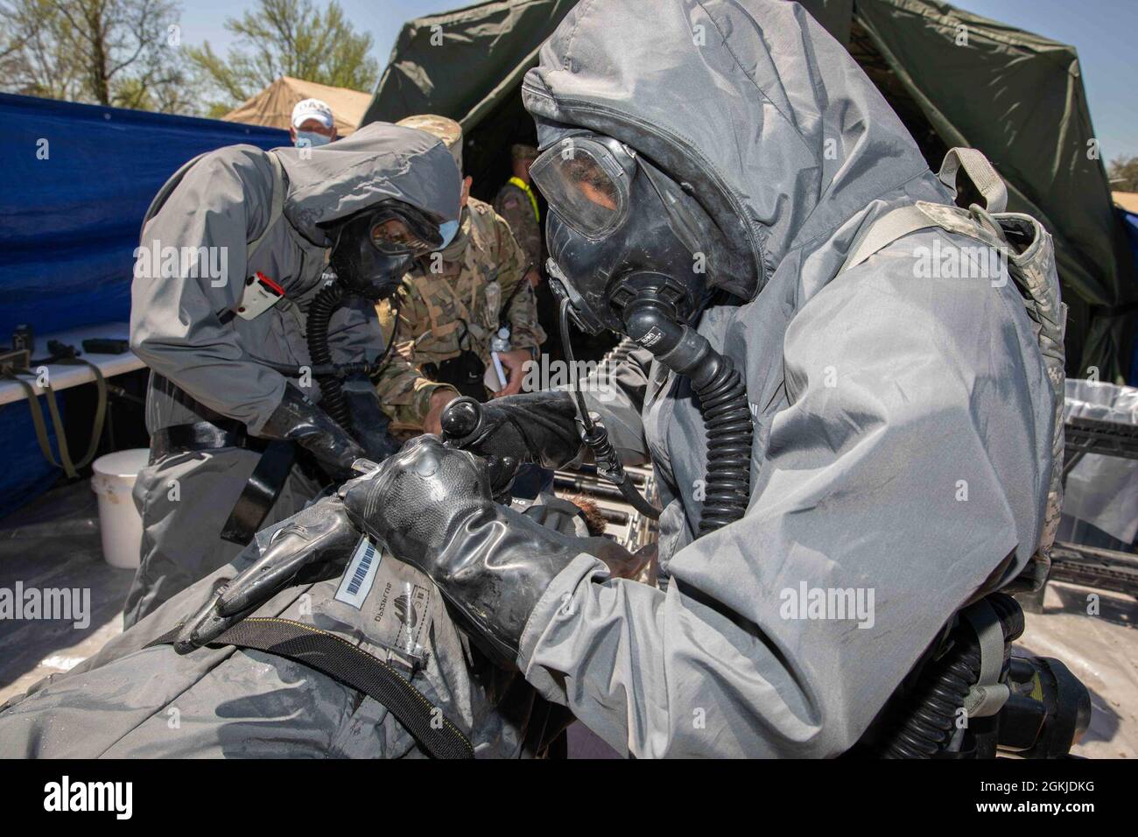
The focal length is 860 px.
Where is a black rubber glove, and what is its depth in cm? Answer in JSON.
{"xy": [470, 540], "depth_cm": 86.0}
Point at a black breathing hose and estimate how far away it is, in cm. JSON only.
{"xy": [712, 398], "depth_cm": 95.2}
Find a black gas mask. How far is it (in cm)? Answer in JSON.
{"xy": [647, 294], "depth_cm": 97.8}
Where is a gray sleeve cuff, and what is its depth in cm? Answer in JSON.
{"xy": [552, 612], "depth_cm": 80.1}
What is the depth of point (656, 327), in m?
0.954
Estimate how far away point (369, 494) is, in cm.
92.3
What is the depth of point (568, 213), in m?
1.000
